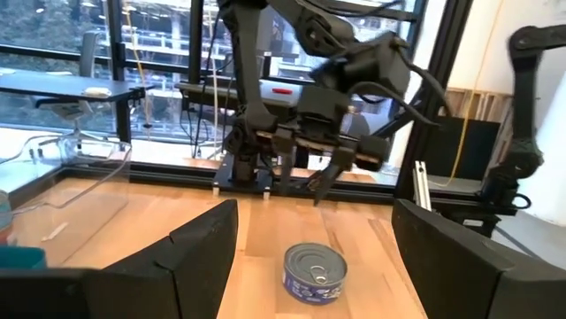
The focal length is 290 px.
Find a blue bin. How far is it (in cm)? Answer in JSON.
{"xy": [19, 257], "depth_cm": 30.5}
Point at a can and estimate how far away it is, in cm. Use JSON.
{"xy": [315, 267], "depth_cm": 39.9}
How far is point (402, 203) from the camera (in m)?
0.101
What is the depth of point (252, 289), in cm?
38.0
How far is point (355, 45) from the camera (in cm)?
40.5
